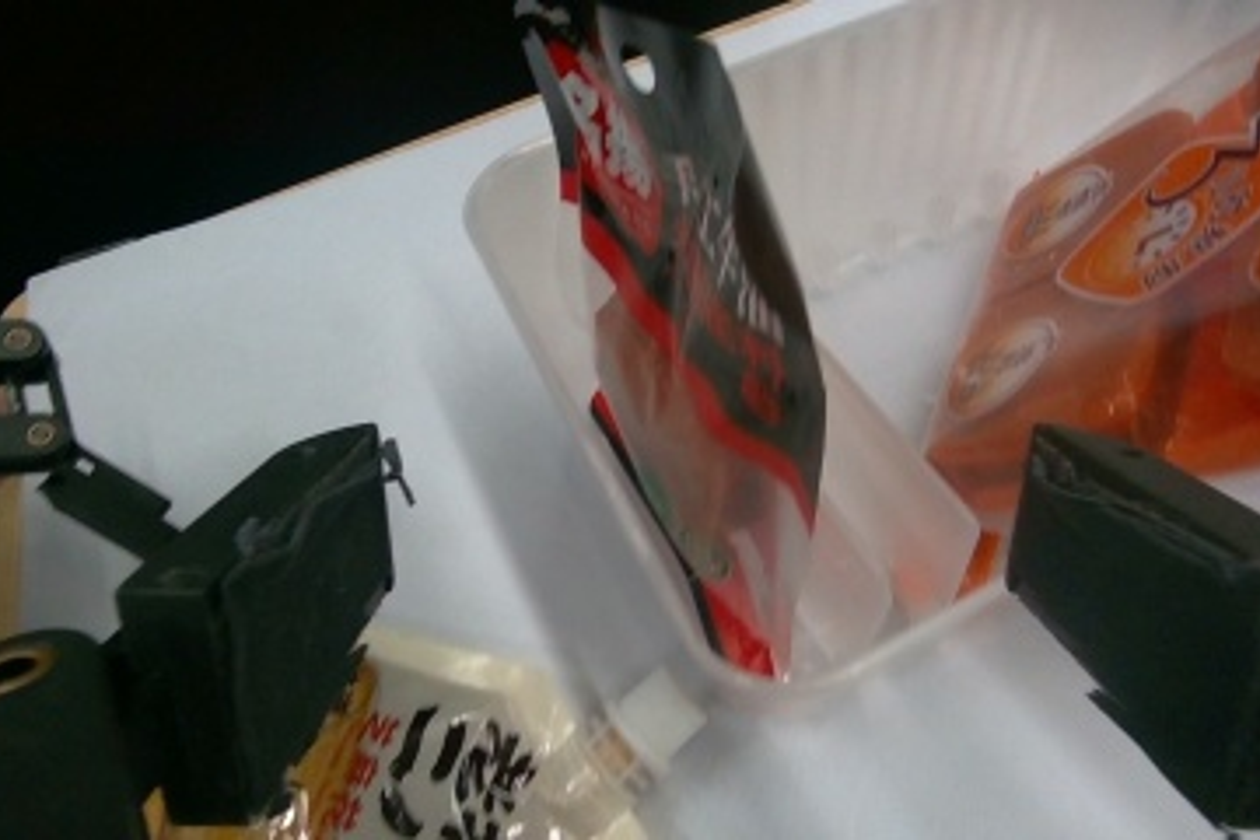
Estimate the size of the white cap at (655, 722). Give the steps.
Physical size ≈ 1.7 cm
Edge pixels: (630, 748), (684, 694)
Size in the image = √((684 − 630)² + (748 − 694)²) = 76 px
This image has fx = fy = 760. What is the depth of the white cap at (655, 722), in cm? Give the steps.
Distance = focal length × physical size ÷ size in the image = 760 × 1.7 ÷ 76 = 17.0 cm
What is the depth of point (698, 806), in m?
0.185
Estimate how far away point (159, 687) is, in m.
0.060
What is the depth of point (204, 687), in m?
0.060
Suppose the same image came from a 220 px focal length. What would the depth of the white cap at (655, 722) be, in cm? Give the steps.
Distance = focal length × physical size ÷ size in the image = 220 × 1.7 ÷ 76 = 4.9 cm
